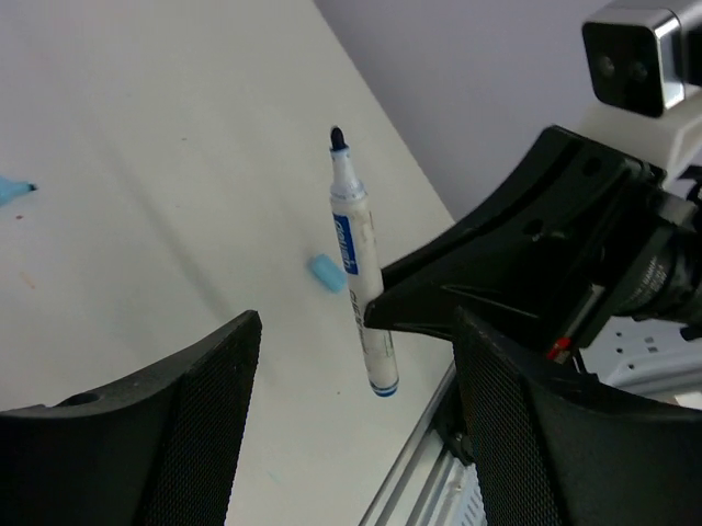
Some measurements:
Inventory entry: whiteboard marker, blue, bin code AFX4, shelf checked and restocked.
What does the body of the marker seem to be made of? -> The marker's body seems to be made of plastic.
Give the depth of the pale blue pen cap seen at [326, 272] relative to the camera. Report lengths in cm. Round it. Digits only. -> 45
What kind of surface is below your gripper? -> A white tabletop
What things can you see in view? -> I can see a marker, a small blue cap, part of another light blue object, a black gripper on another robot arm, and my own gripper fingers.
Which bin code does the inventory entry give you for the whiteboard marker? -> The inventory entry gives the bin code AFX4.
